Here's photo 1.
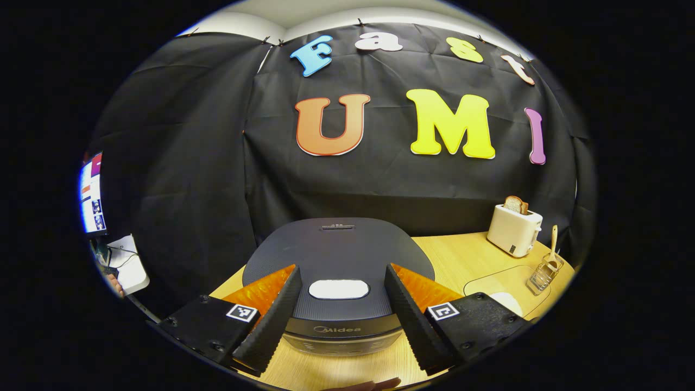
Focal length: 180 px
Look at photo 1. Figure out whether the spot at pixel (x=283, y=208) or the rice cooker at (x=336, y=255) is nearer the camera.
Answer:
The rice cooker at (x=336, y=255)
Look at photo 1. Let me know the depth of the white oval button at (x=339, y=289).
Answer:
0.132m
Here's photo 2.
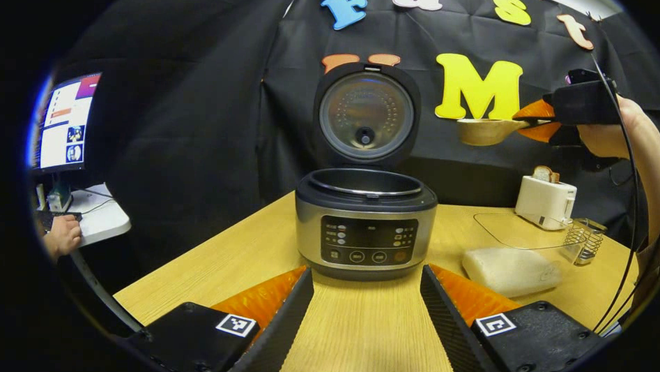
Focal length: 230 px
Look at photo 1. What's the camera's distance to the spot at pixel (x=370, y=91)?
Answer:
0.520m
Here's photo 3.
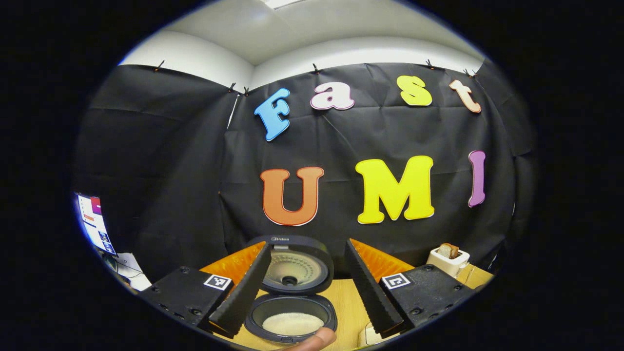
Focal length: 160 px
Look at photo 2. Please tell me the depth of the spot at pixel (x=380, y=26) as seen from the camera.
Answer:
0.648m
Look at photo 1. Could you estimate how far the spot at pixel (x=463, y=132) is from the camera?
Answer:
0.442m
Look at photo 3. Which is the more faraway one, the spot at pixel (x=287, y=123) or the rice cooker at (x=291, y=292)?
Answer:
The spot at pixel (x=287, y=123)
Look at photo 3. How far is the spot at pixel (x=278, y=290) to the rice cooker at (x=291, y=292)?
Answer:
0.034m
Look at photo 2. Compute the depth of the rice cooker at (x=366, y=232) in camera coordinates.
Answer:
0.241m
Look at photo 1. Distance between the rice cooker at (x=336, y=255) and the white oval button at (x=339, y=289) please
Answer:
0.059m
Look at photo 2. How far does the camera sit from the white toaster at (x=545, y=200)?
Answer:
0.398m
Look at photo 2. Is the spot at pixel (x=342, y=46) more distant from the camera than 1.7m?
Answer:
No
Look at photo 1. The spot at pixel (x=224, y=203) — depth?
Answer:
0.592m
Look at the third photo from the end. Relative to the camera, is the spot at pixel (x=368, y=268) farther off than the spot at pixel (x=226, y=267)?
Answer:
No
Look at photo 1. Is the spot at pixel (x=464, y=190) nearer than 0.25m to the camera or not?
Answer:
No
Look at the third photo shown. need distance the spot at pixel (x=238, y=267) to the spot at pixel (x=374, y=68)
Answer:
0.970m
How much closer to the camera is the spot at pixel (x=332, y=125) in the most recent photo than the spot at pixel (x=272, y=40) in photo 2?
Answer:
0.153m
